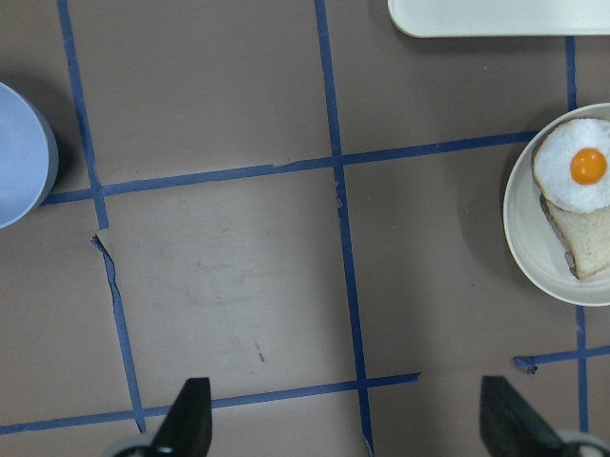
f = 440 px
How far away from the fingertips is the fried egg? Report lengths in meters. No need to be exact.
0.37 m.
